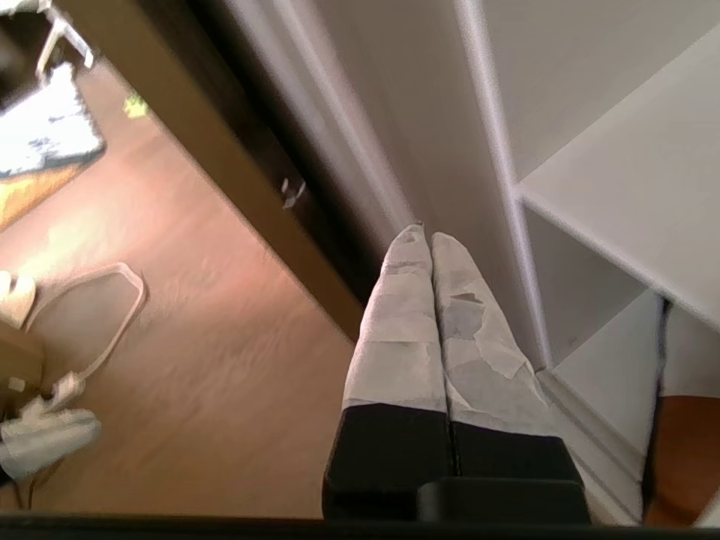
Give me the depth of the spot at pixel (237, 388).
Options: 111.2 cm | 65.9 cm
111.2 cm
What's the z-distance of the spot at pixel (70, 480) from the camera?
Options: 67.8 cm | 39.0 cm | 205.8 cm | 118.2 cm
118.2 cm
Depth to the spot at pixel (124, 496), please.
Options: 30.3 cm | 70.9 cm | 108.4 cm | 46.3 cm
108.4 cm
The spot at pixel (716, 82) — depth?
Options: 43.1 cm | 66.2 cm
43.1 cm
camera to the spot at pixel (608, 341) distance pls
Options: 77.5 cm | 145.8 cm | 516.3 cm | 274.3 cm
77.5 cm
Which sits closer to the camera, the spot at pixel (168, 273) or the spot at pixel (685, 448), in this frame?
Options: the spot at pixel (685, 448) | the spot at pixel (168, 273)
the spot at pixel (685, 448)
